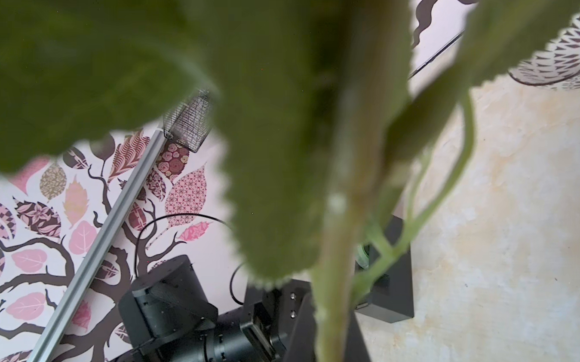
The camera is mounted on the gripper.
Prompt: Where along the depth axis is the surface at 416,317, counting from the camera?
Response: 33.3 centimetres

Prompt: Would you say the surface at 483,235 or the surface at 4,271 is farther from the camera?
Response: The surface at 4,271

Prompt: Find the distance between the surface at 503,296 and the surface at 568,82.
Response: 17.4 centimetres

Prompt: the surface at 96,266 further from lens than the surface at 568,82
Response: Yep

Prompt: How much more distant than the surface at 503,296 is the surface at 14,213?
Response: 46.5 centimetres

